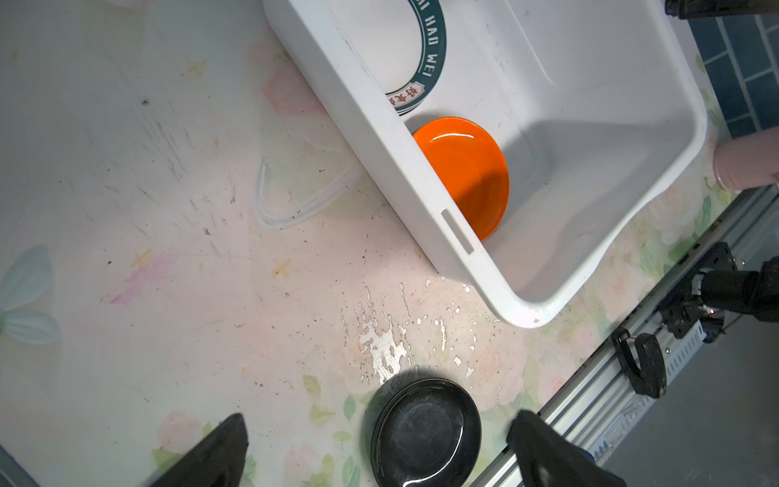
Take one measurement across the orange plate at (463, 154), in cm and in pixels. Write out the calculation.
Physical size: about 13.9 cm
Edges: (440, 118), (503, 215)
Size in pixels = sqrt((503 - 440)^2 + (215 - 118)^2) = 116 px
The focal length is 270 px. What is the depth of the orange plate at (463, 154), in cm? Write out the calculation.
Distance = focal length * physical size / size in pixels = 270 * 13.9 / 116 = 32.4 cm
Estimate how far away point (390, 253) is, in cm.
34.6
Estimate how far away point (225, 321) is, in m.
0.298
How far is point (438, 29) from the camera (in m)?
0.323
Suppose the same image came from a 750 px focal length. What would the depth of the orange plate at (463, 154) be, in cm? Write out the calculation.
Distance = focal length * physical size / size in pixels = 750 * 13.9 / 116 = 89.9 cm
